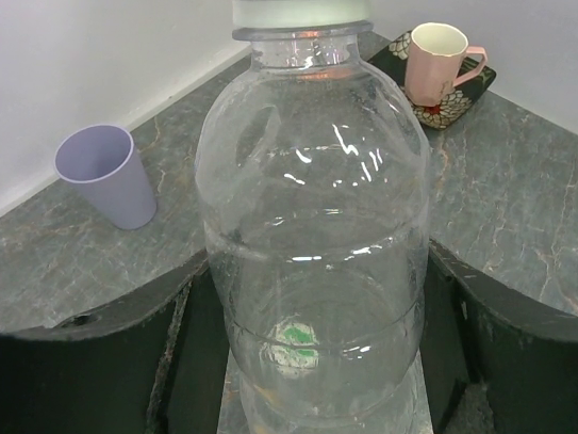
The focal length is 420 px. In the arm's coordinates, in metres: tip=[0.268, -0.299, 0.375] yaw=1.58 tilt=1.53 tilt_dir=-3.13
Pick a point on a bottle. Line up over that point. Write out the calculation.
Bottle: at (312, 156)
Going straight down, the gripper lands at: (327, 241)
Gap right in the image ≈ -0.002 m
Gap up in the image ≈ -0.019 m (measured in the arm's xy plane; from this camera angle, the point appears above the landing spot)
Image right, in the arm's axes = (cos(yaw), sin(yaw)) = (cos(1.58), sin(1.58)) = (-0.009, 1.000)
Image up, in the arm's axes = (-sin(yaw), cos(yaw)) = (-1.000, -0.009)
Move = gap right × image right + gap up × image up = -0.002 × (-0.009, 1.000) + (-0.019) × (-1.000, -0.009) = (0.019, -0.002) m
New position = tip + move = (0.268, -0.299) + (0.019, -0.002) = (0.287, -0.301) m
Distance to move = √(0.019² + (-0.002)²) = 0.019 m
Lined up before the move (within 0.02 m)? 0.019 < 0.02, so yes
